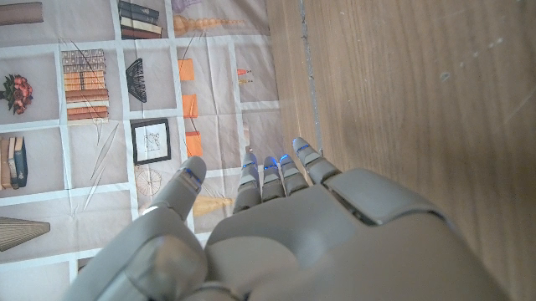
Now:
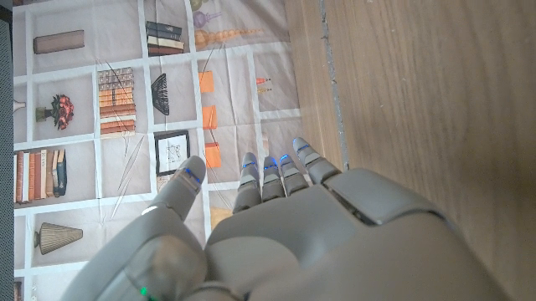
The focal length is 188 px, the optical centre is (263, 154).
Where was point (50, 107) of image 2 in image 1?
[3, 88]
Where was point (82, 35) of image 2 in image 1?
[40, 9]
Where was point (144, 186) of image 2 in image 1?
[120, 175]
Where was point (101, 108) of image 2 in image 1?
[67, 92]
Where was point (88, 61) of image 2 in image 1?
[49, 39]
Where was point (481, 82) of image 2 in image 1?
[412, 86]
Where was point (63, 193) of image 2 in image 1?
[23, 184]
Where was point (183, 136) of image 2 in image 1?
[162, 125]
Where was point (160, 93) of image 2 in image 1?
[136, 79]
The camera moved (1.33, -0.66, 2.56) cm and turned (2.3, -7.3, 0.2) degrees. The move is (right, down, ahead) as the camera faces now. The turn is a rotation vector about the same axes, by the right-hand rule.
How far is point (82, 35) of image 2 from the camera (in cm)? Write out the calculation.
In image 1: (40, 9)
Lens distortion: small, but non-square pixels can throw off triangulation
Depth by eye ≈ 54.7 cm
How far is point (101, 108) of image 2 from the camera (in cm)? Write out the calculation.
In image 1: (67, 92)
Lens distortion: small
Without the rotation = (67, 92) rotated by (-2.3, 7.3, -0.2) degrees = (113, 107)
Disparity in x = 113 - 101 = 12 px
Pixels from centre = 113 - 263 = -150 px
Depth = (focal length · move right - pixels from centre · move ahead) / disparity = (188 · 1.33 - (-150) · 2.56) / 12 = (250.04 - (-384)) / 12 = 634.04 / 12 = 52.8 cm
